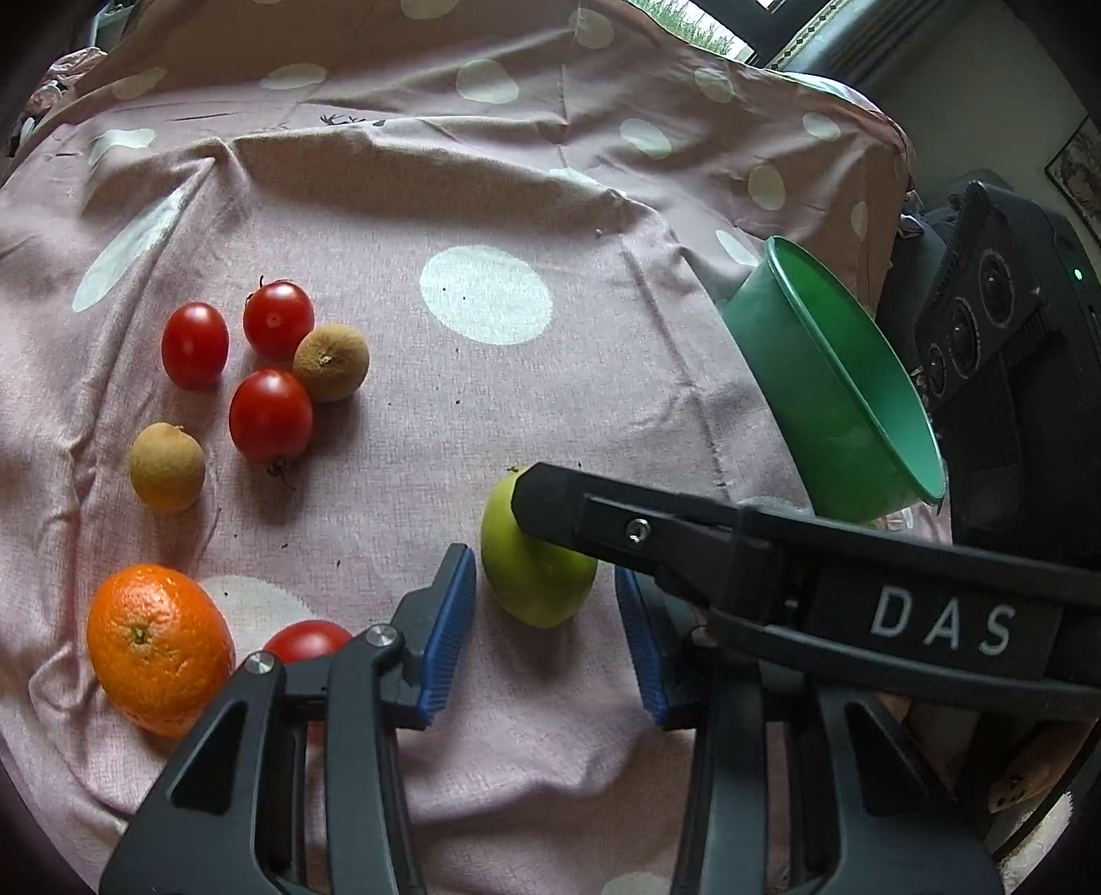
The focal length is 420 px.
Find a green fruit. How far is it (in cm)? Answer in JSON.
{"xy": [541, 582], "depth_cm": 10.2}
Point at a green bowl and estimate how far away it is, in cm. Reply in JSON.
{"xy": [843, 399], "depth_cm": 15.6}
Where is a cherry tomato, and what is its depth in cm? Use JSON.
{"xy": [281, 309], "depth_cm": 11.5}
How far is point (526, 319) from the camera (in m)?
0.191
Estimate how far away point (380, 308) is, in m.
0.158
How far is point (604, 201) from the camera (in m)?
0.235
